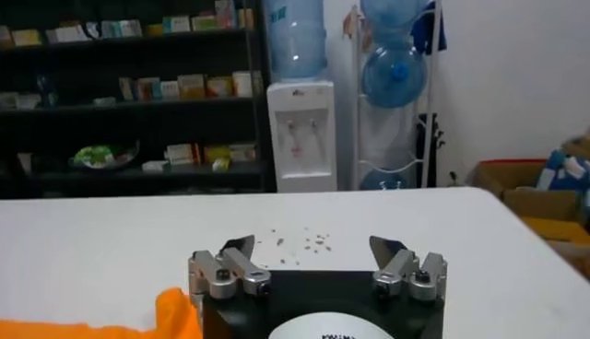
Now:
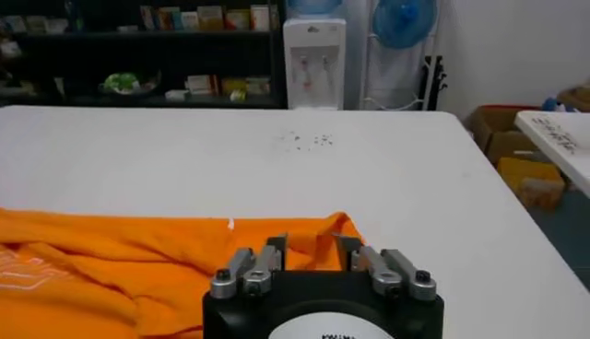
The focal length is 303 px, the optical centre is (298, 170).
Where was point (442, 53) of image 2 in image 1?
[436, 110]
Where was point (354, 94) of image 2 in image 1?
[347, 156]
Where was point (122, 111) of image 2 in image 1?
[52, 205]
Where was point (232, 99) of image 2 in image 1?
[215, 168]
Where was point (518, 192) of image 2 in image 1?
hidden
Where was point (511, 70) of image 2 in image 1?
[508, 123]
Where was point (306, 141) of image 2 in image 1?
[294, 248]
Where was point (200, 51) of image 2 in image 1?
[181, 119]
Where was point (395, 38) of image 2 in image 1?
[386, 97]
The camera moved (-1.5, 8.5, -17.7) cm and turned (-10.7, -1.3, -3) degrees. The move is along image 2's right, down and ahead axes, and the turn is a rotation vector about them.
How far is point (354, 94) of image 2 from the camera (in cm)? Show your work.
Same point in image 1: (347, 156)
Lens distortion: small
Corrected for the turn = (347, 156) rotated by (10.7, 1.3, 3) degrees = (358, 101)
Shift in y = 101 - 94 = 7 px, too small to triangulate
Estimated depth ≈ 193.4 cm
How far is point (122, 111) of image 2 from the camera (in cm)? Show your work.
Same point in image 1: (52, 205)
Lens distortion: small
Corrected for the turn = (52, 205) rotated by (10.7, 1.3, 3) degrees = (63, 136)
Shift in x = 63 - 122 = -59 px
Pixels from centre = 63 - 298 = -235 px
Depth = (focal length × move right - pixels from centre × move ahead) / shift = (303 × (-1.5) - (-235) × (-17.7)) / (-59) = (-454.5 - 4159.5) / (-59) = -4614 / (-59) = 78.2 cm
